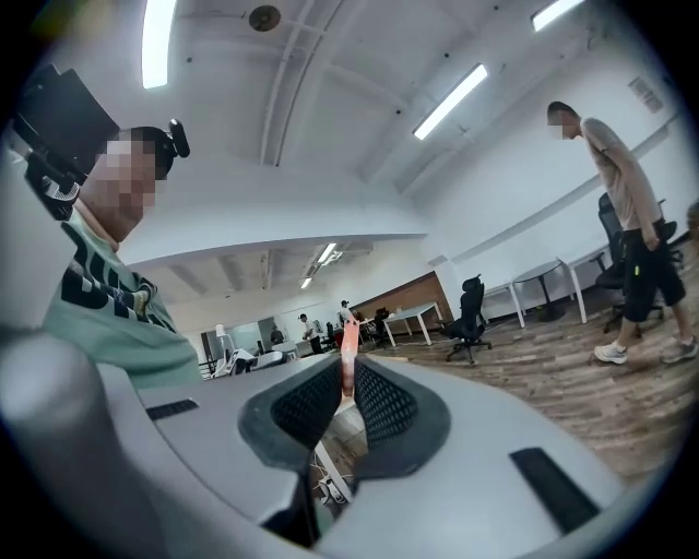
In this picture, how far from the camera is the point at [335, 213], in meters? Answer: 2.146 meters.
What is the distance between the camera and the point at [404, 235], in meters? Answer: 2.827 meters.
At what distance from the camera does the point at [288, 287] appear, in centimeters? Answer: 718.1 centimeters.
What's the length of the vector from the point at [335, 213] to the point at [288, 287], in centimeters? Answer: 584.2 centimeters.
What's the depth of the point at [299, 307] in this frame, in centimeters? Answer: 710.1 centimeters.
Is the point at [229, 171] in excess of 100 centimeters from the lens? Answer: Yes.
